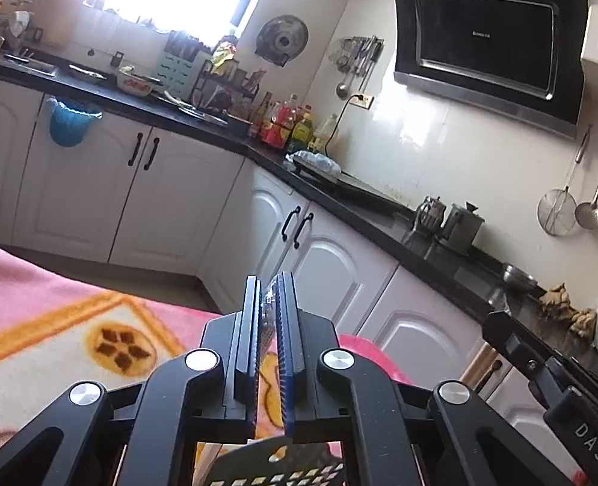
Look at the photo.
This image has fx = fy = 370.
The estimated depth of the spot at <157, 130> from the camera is 1.21 meters.
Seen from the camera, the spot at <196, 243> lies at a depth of 1.55 meters.
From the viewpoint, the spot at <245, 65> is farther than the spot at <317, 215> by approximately 0.63 meters.
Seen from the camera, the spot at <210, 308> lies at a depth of 1.51 meters.
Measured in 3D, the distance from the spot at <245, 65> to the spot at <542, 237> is 1.63 meters.
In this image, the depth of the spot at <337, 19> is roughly 1.96 meters.
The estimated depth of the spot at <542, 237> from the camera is 1.12 meters.
